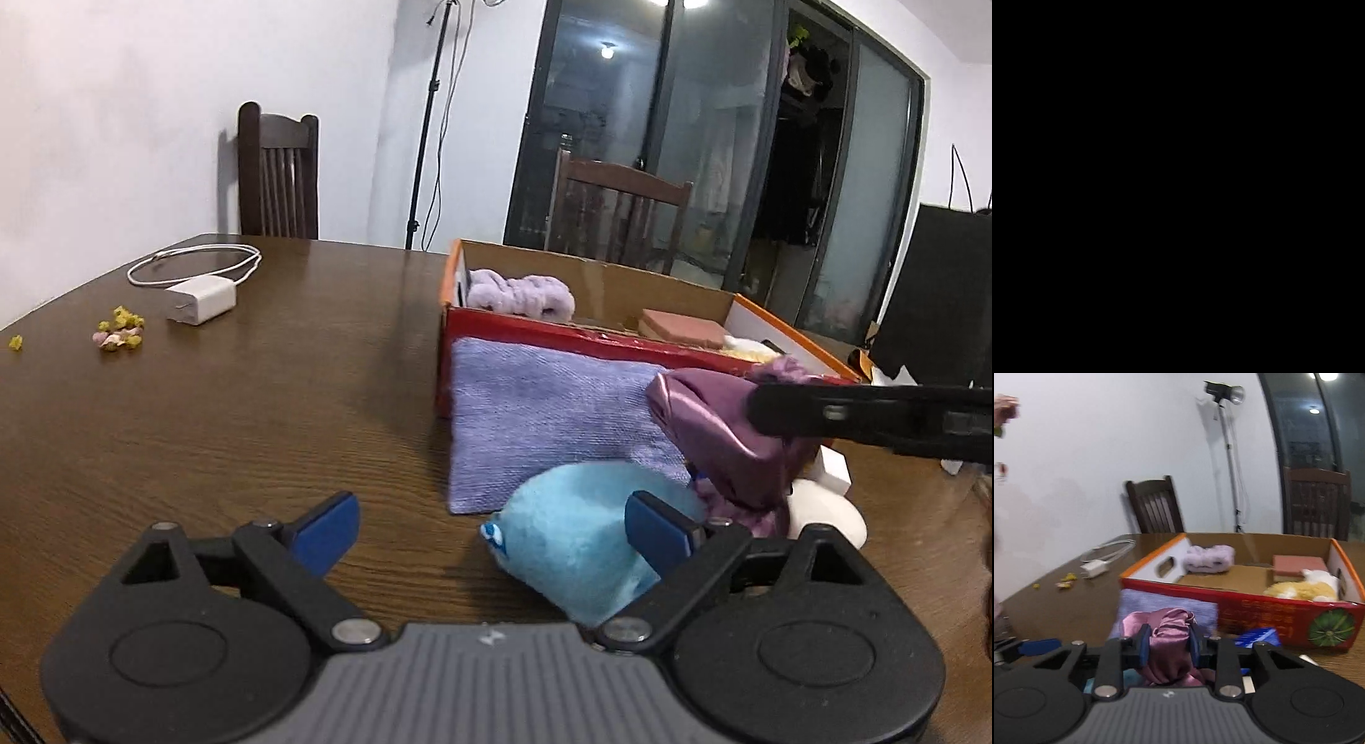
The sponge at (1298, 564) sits 33.4 centimetres from the camera.
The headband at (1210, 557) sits 41.2 centimetres from the camera.
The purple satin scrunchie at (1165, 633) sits 12.9 centimetres from the camera.
